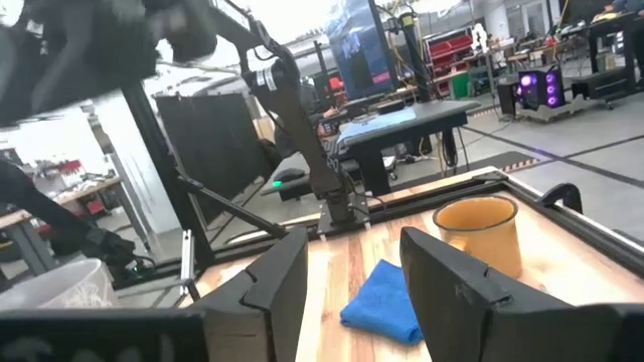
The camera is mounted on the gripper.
Gripper needs to go left or right to reach the blue cloth at column 378, row 313?
[A] left
[B] right
Answer: [B]
State the up/down offset of the blue cloth at column 378, row 313 from the gripper's pointing line in the gripper frame.
[A] 26.7 centimetres down
[B] 26.7 centimetres up
Answer: [A]
From where this photo was taken, how far away is the blue cloth at column 378, row 313?
[A] 44.5 centimetres
[B] 20.2 centimetres
Answer: [A]
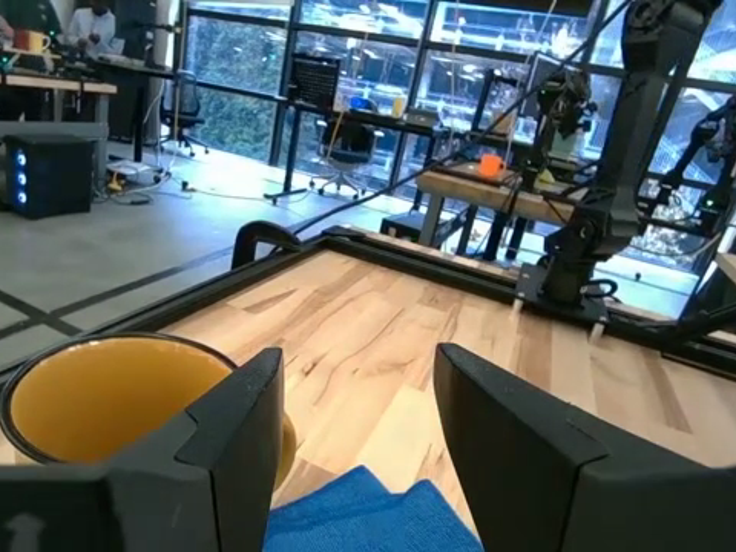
Gripper needs to go left or right to reach the mug at column 100, row 390?
[A] right
[B] left
Answer: [B]
State the up/down offset of the mug at column 100, row 390 from the gripper's pointing line in the gripper frame.
[A] 9.5 centimetres down
[B] 9.5 centimetres up
Answer: [A]
From where this photo was taken, how far away is the mug at column 100, row 390?
[A] 59.5 centimetres
[B] 128.6 centimetres
[C] 12.7 centimetres
[D] 27.5 centimetres
Answer: [D]
